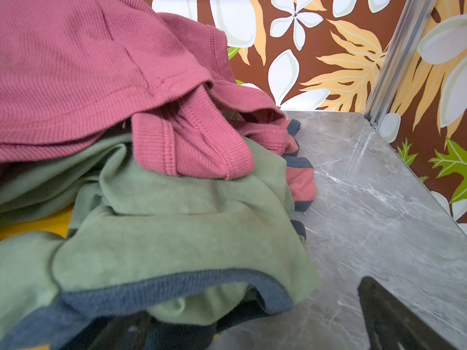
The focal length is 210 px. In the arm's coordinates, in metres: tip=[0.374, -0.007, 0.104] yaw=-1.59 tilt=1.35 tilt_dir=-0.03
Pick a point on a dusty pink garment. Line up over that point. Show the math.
Dusty pink garment: at (58, 69)
Spot straight below the gripper: (249, 347)
Gap right in the picture ≈ -0.109 m
Gap up in the picture ≈ 0.081 m
Picture right, in the arm's axes = (cos(yaw), sin(yaw)) = (cos(-1.59), sin(-1.59)) = (-0.019, -1.000)
Picture up, in the arm's axes = (-sin(yaw), cos(yaw)) = (1.000, -0.019)
Move = gap right × picture right + gap up × picture up = -0.109 × (-0.019, -1.000) + 0.081 × (1.000, -0.019) = (0.083, 0.107) m
New position = tip + move = (0.374, -0.007) + (0.083, 0.107) = (0.457, 0.100) m
Length of the move = √(0.083² + 0.107²) = 0.135 m
Already lined up (within 0.02 m)? 0.135 ≥ 0.02, so no
